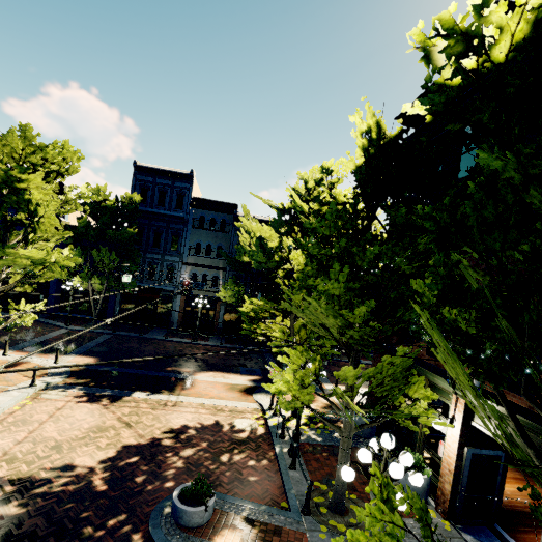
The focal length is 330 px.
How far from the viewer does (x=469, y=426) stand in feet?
30.0

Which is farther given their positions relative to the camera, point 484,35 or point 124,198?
point 124,198

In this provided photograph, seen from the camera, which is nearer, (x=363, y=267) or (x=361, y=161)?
(x=363, y=267)

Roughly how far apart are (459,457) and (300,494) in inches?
182

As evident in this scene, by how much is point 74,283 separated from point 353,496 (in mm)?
24405

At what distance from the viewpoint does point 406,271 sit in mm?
6653

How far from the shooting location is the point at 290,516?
8.37m

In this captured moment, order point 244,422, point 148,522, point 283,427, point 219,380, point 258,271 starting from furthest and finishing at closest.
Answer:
point 258,271 > point 219,380 > point 244,422 > point 283,427 > point 148,522

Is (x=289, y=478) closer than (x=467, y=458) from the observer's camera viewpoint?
No

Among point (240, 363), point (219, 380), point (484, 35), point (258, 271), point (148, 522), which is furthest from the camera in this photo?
point (258, 271)

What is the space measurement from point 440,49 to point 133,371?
18903 millimetres

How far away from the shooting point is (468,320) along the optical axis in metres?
4.69

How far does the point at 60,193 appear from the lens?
28.6m

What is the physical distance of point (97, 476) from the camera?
9.06m

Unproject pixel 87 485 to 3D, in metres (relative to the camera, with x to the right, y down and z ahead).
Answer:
(-4.93, 5.77, 8.63)

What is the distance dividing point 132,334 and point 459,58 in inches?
1063

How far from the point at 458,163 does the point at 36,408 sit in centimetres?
1769

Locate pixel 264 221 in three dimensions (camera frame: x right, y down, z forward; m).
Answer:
(-0.59, -4.50, 30.64)

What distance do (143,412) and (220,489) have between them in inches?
216

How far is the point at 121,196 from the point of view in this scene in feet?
82.9

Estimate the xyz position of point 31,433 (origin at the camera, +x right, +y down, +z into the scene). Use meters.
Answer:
(-7.88, 5.37, 10.64)

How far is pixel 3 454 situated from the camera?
940 cm

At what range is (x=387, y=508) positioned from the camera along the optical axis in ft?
11.3
